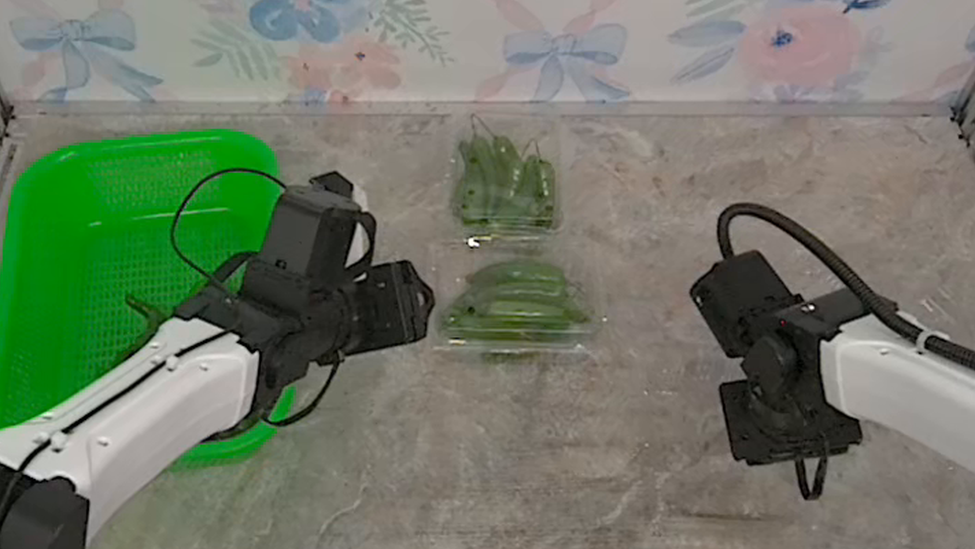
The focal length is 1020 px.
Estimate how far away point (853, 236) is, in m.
1.124
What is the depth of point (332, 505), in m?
0.926
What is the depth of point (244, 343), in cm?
62.9
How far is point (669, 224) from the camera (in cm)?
112.8
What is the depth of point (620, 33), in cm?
118.7
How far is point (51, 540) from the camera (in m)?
0.449
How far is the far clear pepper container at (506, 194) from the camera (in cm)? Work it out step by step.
True size ≈ 12.8 cm
Edges: (448, 182), (564, 205)
Size in pixels = √((564 − 448)² + (205 − 182)²) = 118 px
Distance = focal length × true size / size in pixels = 1020 × 12.8 / 118 = 110.6 cm
